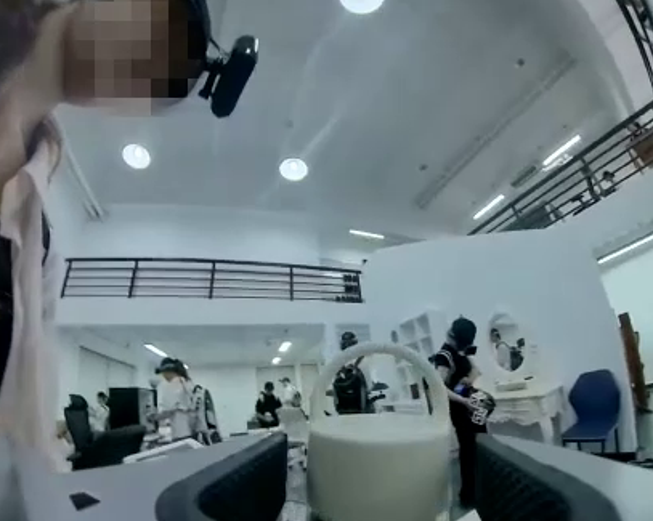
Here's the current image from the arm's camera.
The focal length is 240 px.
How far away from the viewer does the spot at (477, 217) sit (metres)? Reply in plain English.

6.92 m.

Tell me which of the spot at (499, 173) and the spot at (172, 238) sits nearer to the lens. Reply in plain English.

Closer: the spot at (172, 238)

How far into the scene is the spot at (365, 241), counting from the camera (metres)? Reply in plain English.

7.46 m, roughly.

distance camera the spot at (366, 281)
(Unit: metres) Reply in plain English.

Somewhere near 4.94 m.

